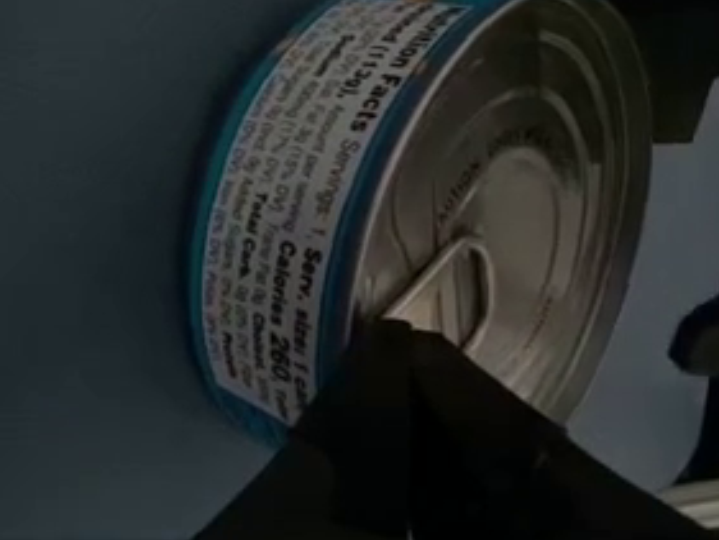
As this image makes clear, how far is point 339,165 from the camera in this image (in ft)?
0.359

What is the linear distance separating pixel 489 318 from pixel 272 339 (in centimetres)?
4.0

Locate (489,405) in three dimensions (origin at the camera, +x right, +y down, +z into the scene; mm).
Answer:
(12, 13, 81)

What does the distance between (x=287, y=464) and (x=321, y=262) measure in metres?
0.045

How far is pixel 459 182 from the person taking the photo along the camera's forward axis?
122 mm

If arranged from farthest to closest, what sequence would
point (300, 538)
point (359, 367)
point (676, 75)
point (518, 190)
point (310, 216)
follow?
point (676, 75) → point (518, 190) → point (310, 216) → point (359, 367) → point (300, 538)

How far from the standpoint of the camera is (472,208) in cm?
12.7

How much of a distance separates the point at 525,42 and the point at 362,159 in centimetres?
3.5

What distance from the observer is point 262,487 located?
0.214 ft

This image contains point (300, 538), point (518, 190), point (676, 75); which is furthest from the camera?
point (676, 75)

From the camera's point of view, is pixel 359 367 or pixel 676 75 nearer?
pixel 359 367

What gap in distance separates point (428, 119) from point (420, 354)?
3.6 cm

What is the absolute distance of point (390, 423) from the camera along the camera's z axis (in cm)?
7.7

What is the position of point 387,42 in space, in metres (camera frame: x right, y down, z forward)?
(0.004, -0.032, 0.116)

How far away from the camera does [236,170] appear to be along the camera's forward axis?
4.68 inches

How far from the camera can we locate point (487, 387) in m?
0.085

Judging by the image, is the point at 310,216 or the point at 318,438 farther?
the point at 310,216

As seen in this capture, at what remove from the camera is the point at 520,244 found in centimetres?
14.0

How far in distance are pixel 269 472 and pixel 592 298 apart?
10.8 centimetres

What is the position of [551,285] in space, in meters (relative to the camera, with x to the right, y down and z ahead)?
(0.035, 0.003, 0.152)

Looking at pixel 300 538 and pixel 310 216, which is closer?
pixel 300 538

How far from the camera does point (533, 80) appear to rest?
0.423ft

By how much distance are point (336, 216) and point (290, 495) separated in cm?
5.1
